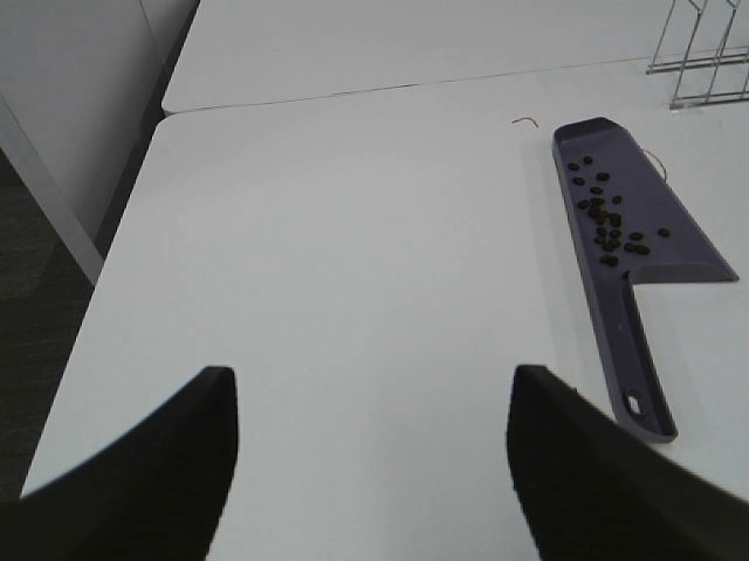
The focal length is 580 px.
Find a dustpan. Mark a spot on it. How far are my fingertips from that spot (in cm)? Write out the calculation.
Where the fingertips would meet: at (371, 406), depth ≈ 12.1 cm
Dustpan: at (655, 240), depth ≈ 46.4 cm
Ahead = object depth - fingertip depth = 46.4 - 12.1 = 34.3 cm
Right of the fingertips ≈ 22.6 cm
Down from the fingertips ≈ -4.4 cm
Total distance = sqrt(ahead^2 + right^2 + down^2) = sqrt(34.3^2 + 22.6^2 + (-4.4)^2) = 41.3 cm
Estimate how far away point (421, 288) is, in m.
0.463
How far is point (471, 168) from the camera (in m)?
0.552
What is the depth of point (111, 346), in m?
0.460
